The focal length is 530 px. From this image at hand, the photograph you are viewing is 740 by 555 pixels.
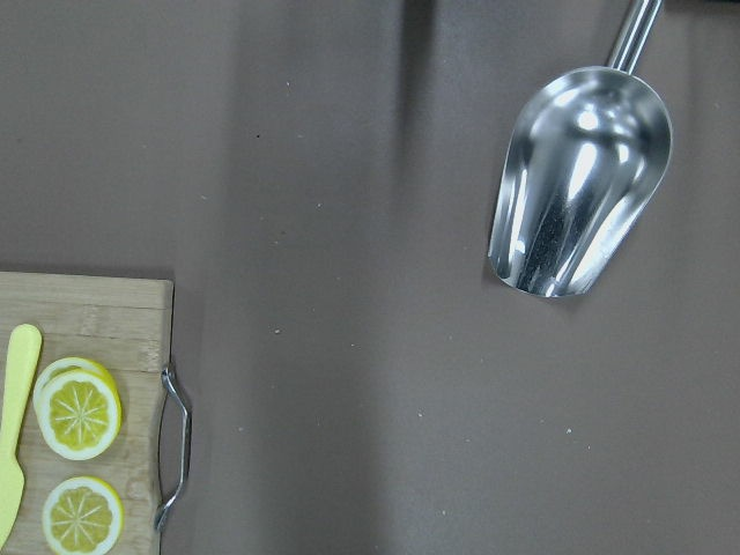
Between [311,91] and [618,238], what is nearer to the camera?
[618,238]

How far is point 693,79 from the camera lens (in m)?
0.370

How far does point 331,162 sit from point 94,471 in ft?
0.904

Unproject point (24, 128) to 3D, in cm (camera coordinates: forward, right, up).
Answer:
(40.4, -26.3, 11.2)

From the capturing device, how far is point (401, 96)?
0.385 metres

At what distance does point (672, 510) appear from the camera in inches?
14.37

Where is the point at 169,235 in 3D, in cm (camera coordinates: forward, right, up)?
(39.4, -14.9, 3.0)

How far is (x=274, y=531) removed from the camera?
1.262 ft

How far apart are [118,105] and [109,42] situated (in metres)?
0.049

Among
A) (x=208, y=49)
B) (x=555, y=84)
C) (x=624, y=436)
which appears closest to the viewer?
(x=555, y=84)

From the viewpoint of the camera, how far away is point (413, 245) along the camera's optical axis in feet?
1.252

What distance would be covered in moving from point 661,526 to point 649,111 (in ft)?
0.911

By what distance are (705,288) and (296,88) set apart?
32.0 centimetres

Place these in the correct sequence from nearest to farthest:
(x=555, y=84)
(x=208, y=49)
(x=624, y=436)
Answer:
1. (x=555, y=84)
2. (x=624, y=436)
3. (x=208, y=49)

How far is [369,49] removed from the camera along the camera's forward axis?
0.387m

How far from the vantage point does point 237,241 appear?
391 mm

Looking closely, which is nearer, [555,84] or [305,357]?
[555,84]

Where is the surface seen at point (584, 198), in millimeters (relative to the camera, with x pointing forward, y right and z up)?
(349, 139, 51)

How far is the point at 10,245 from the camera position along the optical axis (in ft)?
1.322

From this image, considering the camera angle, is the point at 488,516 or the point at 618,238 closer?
the point at 618,238

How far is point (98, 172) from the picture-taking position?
0.399 metres

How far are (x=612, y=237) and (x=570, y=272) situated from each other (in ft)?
0.112

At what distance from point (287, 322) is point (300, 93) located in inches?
6.58
